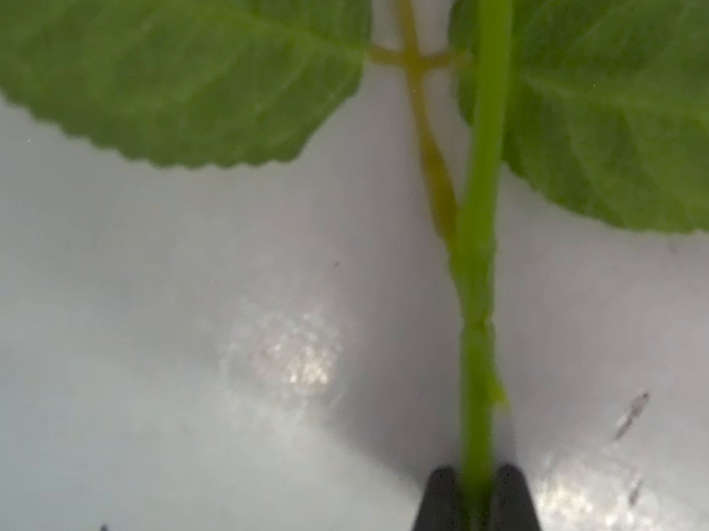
> Guess how far the spot at <318, 455> is from the lens. In cm, please. No need to be exact.
11 cm
> Less than 20 cm between the lens and the spot at <45, 166>? (yes/no)
yes
> depth from camera for the spot at <446, 112>
In cm, please. No need to be exact.
8 cm
> Let me know the depth of the spot at <613, 515>. In cm, please. No need to be exact.
10 cm
> From the camera's point of view, is the spot at <382, 138> more than 17 cm away? (yes/no)
no
> From where this photo was taken, how far away is the spot at <320, 311>? In cm, please. No need to be exact.
10 cm
